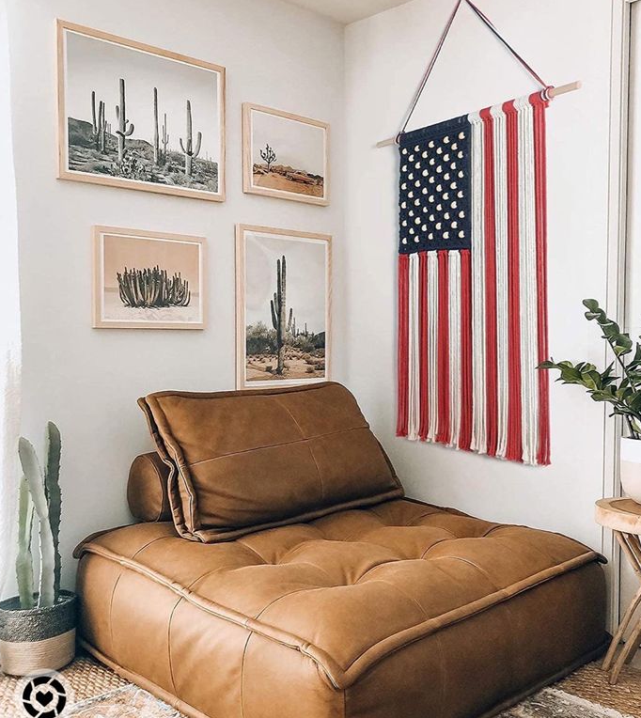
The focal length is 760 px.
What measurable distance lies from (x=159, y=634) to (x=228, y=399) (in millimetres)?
751

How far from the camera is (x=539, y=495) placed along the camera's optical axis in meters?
2.34

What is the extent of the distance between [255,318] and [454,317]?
2.24 ft

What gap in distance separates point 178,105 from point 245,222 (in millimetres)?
432

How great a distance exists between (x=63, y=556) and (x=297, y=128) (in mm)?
1653

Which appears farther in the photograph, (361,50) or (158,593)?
(361,50)

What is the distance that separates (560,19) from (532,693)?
71.3 inches

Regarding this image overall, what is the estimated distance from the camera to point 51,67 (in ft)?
7.12

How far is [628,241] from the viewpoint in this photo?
110cm

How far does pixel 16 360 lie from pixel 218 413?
57 centimetres

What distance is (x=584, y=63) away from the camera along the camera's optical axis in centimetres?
209

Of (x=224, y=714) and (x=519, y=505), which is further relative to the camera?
(x=519, y=505)

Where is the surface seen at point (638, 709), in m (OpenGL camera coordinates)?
(0.48, -0.53, -1.15)

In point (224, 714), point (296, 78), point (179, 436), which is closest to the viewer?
point (224, 714)

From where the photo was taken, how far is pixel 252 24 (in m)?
2.63

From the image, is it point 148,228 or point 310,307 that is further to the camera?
point 310,307

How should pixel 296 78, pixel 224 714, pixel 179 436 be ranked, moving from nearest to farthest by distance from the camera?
1. pixel 224 714
2. pixel 179 436
3. pixel 296 78

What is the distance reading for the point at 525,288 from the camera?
2321 mm

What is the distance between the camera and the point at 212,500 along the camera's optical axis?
208 cm

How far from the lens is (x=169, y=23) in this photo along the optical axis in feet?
7.93

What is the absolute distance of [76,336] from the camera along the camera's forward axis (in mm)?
2230

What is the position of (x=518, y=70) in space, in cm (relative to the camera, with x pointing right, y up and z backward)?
(61, 89, -234)

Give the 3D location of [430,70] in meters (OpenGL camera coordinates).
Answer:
(0.38, 0.99, -2.62)
